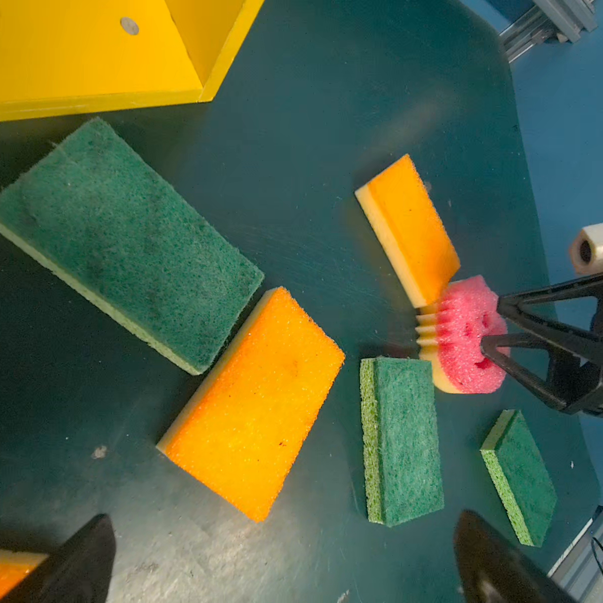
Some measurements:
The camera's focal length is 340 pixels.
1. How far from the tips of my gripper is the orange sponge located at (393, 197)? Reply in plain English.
Around 27.6 cm, I'd say.
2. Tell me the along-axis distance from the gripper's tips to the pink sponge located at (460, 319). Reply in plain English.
Looks like 20.6 cm.
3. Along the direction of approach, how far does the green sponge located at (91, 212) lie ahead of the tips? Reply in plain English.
10.9 cm or so.
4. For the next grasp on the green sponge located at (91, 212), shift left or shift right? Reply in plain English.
Left for the green sponge located at (91, 212).
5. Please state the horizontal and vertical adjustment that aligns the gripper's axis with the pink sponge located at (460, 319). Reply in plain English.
To center the pink sponge located at (460, 319) on the tool axis, the gripper moves 15.8 cm to the right and 3.3 cm down.
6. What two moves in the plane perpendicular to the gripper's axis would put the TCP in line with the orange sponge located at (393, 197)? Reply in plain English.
Move 10.0 cm to the right and 5.5 cm up.
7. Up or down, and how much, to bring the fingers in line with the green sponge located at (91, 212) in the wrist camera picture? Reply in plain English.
Moving 6.4 cm up aligns it.
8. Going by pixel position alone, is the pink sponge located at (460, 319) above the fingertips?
Yes.
